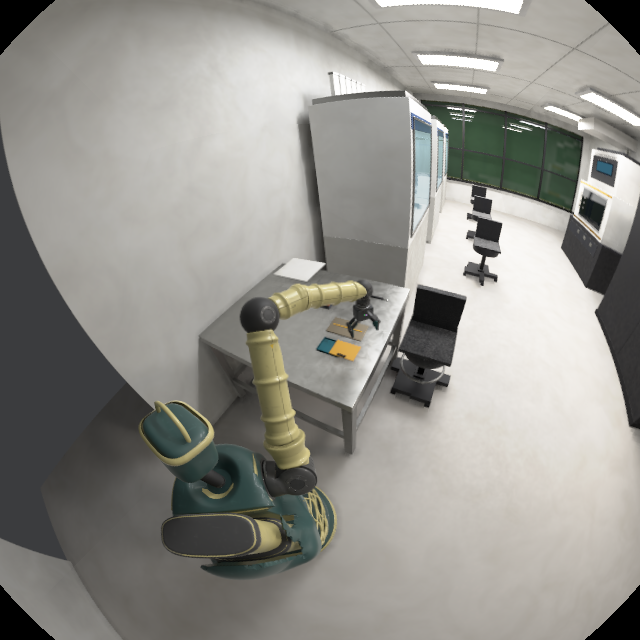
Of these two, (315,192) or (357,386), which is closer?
(357,386)

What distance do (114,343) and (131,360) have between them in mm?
156

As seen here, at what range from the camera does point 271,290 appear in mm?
1853

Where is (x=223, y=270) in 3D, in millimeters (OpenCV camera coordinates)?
(-663, -340, 1609)

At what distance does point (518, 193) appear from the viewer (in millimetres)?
4744

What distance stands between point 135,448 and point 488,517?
2.912 metres

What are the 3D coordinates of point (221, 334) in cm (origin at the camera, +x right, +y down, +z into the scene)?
(-63.9, 9.4, 153.8)

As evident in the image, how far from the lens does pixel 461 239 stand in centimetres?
401.0

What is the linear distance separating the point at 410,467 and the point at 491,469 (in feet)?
2.105

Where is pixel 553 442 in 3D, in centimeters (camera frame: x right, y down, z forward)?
(194.5, 102.1, 125.0)

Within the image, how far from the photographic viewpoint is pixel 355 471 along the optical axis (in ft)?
4.919

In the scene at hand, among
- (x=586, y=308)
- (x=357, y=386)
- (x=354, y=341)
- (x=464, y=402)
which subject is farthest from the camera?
(x=586, y=308)

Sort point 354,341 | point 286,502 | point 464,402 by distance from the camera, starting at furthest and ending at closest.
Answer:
point 464,402, point 354,341, point 286,502

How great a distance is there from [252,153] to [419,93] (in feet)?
21.651

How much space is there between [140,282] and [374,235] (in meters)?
1.863

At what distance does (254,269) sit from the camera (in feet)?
6.167

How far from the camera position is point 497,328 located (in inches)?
90.48

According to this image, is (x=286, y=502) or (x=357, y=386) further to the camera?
(x=357, y=386)

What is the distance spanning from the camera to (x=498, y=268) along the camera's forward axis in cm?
319.1

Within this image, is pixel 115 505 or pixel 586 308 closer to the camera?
pixel 115 505

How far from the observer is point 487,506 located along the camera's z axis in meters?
1.094

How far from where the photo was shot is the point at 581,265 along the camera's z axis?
277.6cm

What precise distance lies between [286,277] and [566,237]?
612.7cm
